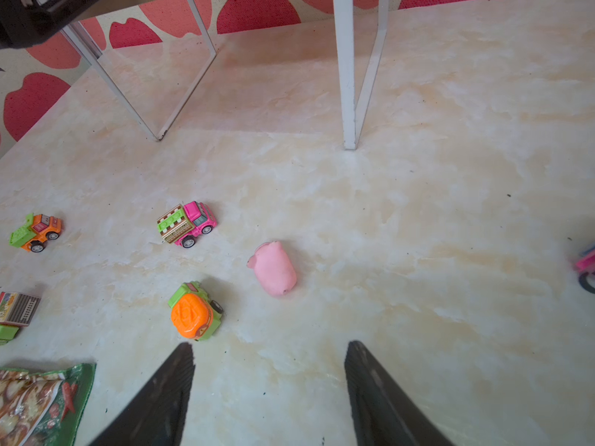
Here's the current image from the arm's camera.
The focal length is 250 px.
If the image were flipped vertically, which would be further left, the pink pig or the orange truck located at (x=40, y=229)? -> the orange truck
With left and right reversed by mistake, which of the pink pig or the orange truck located at (x=40, y=229) would be picked as 'the one on the right'? -> the orange truck
If the gripper must move toward the pink truck located at (x=189, y=220), should it shift right or left in this view? -> left
If I tell someone to run a cable straight from the camera to one object, which needs more cable, the pink pig or the orange truck located at (x=40, y=229)? -> the orange truck
